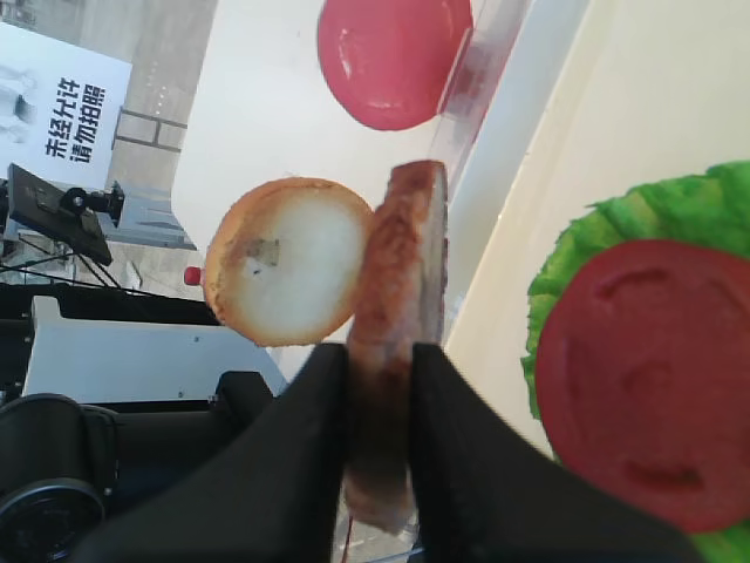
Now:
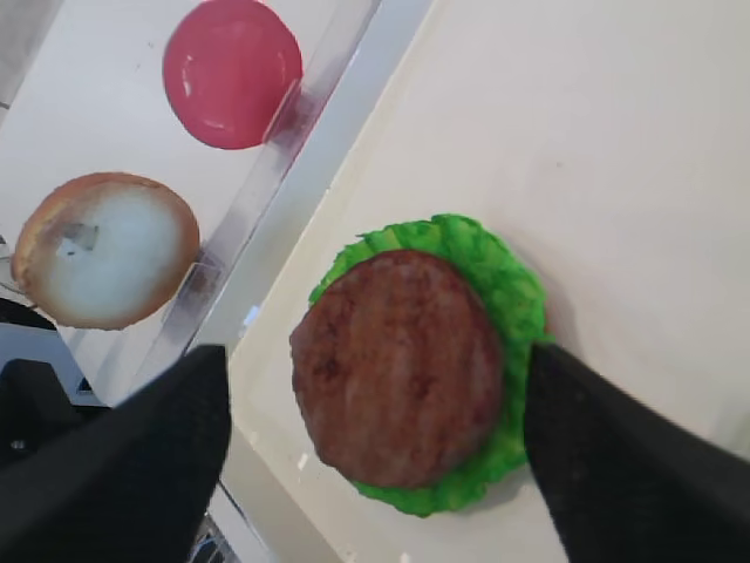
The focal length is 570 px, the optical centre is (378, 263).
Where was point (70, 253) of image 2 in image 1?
[256, 272]
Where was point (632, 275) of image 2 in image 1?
out of view
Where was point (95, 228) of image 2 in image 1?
[276, 241]
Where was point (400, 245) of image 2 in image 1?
[655, 215]
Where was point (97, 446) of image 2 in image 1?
on the gripper
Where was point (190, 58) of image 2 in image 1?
[345, 31]
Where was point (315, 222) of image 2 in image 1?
[514, 198]
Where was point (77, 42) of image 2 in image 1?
[236, 52]
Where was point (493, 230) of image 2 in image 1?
out of view
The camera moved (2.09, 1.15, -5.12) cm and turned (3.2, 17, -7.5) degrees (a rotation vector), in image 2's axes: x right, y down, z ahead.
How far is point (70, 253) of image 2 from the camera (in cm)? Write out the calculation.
In image 1: (256, 272)
Lens distortion: small
Without the rotation = (256, 272) rotated by (-3.2, -17, 7.5) degrees = (59, 277)
Shift in y = 277 - 253 = 24 px
Pixels from centre = 277 - 263 = 14 px
Depth = (focal length · move down - pixels from centre · move ahead) / shift = (570 · 1.15 - 14 · (-5.12)) / 24 = (655.5 - (-71.68)) / 24 = 727.18 / 24 = 30.3 cm
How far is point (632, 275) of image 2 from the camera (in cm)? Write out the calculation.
In image 1: out of view, so can't triangulate
Depth by eye ≈ 21.5 cm
